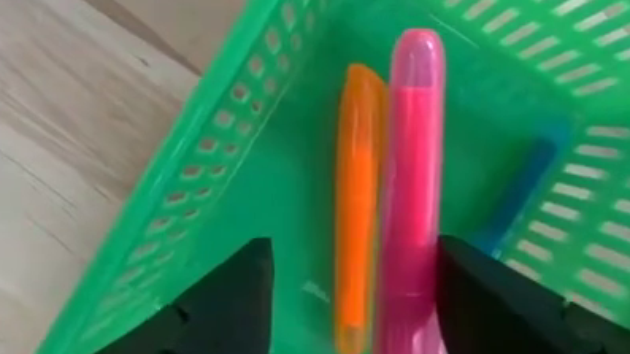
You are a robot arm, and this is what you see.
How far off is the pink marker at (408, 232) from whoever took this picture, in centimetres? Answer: 10.4 centimetres.
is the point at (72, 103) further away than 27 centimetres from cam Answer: No.
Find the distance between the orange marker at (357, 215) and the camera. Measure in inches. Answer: 5.9 inches.
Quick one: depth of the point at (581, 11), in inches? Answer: 5.1 inches.
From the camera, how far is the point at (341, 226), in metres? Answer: 0.152 metres.
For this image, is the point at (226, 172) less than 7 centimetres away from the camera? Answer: No.
